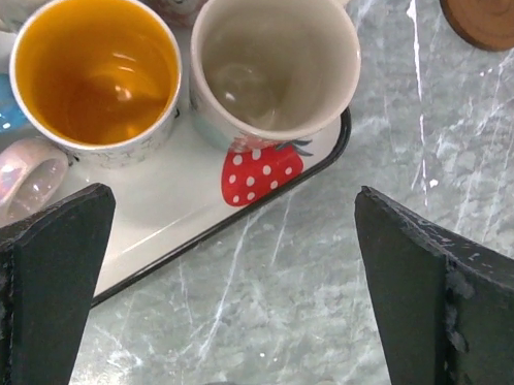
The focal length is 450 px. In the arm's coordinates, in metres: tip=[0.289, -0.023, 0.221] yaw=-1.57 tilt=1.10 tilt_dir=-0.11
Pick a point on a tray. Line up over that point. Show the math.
Tray: pixel (175, 209)
Going straight down, the gripper lands at: (184, 214)
Gap right in the picture ≈ -0.006 m
Gap up in the picture ≈ 0.004 m
Picture right, in the arm's axes = (cos(yaw), sin(yaw)) = (cos(-1.57), sin(-1.57)) = (0.001, -1.000)
Picture up, in the arm's axes = (-sin(yaw), cos(yaw)) = (1.000, 0.001)
Move = gap right * picture right + gap up * picture up = -0.006 * (0.001, -1.000) + 0.004 * (1.000, 0.001) = (0.004, 0.006) m
Target = tip + move = (0.289, -0.023) + (0.004, 0.006) = (0.293, -0.017) m
Distance to move = sqrt(0.004^2 + 0.006^2) = 0.007 m
Already lined up (within 0.02 m)? 0.007 < 0.02, so yes
